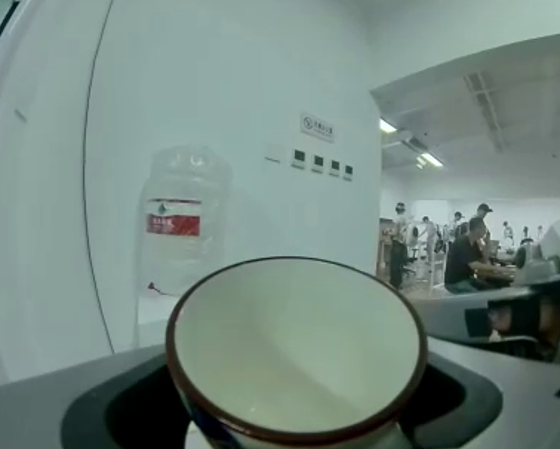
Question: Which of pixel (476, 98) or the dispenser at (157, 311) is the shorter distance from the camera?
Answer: Comparing pixel (476, 98) and the dispenser at (157, 311), the smaller distance from the camera belongs to the dispenser at (157, 311).

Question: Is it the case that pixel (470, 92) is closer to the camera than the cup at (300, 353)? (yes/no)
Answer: no

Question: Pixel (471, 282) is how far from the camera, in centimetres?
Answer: The camera is separated from pixel (471, 282) by 194.1 centimetres.

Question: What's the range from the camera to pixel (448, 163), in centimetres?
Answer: In this image, the depth of pixel (448, 163) is roughly 515.8 centimetres.

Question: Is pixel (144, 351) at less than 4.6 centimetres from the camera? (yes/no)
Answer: no

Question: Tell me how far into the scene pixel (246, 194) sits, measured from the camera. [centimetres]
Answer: Pixel (246, 194) sits 95.0 centimetres from the camera.

